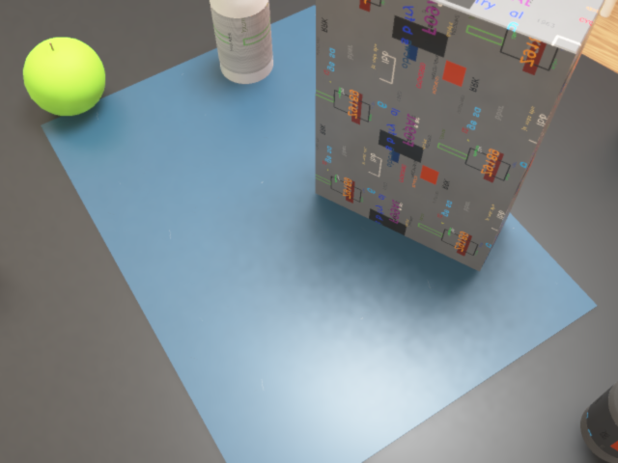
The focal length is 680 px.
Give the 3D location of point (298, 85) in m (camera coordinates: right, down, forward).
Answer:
(-0.011, -0.161, 0.748)

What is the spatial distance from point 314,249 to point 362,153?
0.11 meters

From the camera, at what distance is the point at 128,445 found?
549 millimetres

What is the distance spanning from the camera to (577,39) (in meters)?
0.40

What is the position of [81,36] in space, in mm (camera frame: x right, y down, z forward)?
(-265, -228, 793)

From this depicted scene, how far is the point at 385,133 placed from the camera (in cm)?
54.4

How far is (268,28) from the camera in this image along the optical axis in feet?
2.33

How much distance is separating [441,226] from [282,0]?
0.38 m

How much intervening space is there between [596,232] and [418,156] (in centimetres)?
22.2

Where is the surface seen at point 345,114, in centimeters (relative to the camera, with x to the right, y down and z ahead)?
(2.9, -9.5, 55.2)

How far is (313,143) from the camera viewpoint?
70.6cm

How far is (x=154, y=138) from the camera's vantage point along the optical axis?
0.71 m

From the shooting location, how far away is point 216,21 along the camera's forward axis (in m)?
0.69

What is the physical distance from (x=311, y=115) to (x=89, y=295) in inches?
11.53

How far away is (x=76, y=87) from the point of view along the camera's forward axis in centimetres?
67.8

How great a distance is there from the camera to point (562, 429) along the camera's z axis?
553mm

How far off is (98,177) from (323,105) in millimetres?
262
